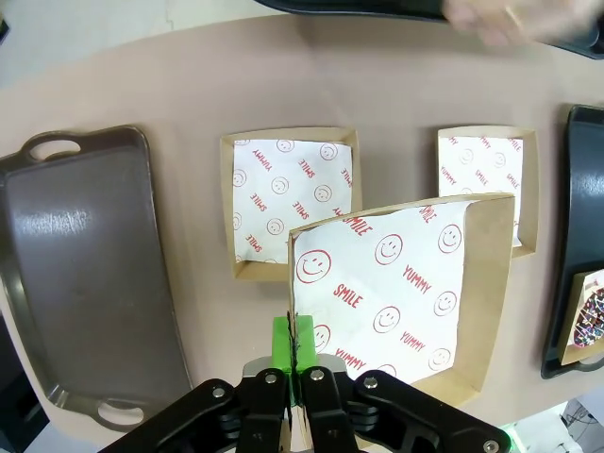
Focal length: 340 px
The camera sees the paper-lined cardboard box near (406, 293) at a depth of 0.178 m.
For the surface at (465, 201) versus the brown tray near (75, 273), closer to the camera is the surface at (465, 201).
The surface at (348, 142) sits 0.335 m from the camera.
